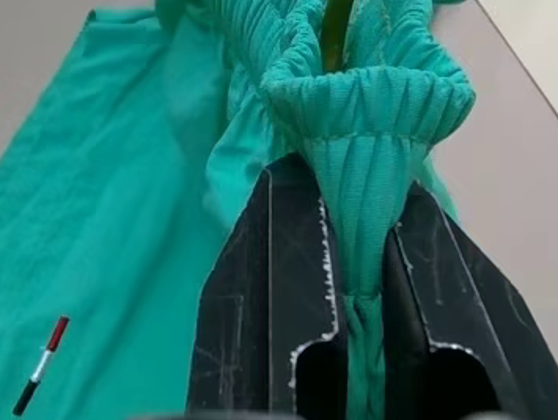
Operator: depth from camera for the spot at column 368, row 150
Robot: about 7.3 cm
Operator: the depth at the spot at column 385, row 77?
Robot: about 7.1 cm
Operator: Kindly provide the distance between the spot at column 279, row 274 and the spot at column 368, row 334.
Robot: about 1.5 cm
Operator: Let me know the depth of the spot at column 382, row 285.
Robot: about 7.3 cm
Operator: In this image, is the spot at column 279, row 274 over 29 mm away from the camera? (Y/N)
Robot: Y
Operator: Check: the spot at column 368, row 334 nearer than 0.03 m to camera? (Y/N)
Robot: N
